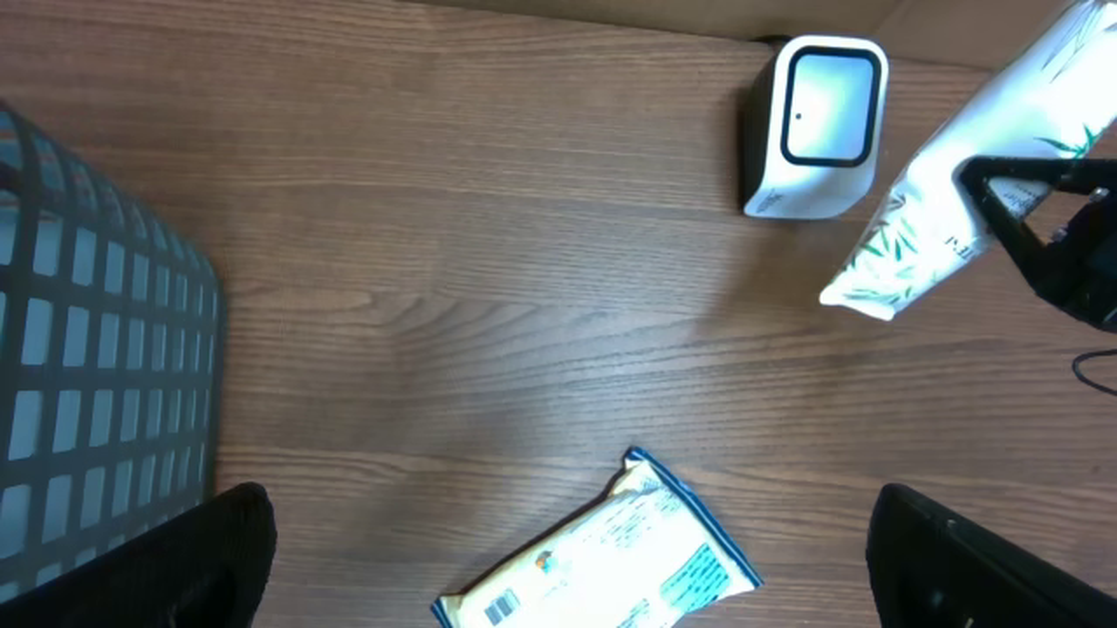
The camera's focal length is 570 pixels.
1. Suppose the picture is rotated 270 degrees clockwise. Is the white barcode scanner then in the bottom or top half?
Top.
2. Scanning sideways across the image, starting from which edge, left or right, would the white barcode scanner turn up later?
Left.
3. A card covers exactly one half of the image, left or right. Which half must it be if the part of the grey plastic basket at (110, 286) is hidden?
Left.
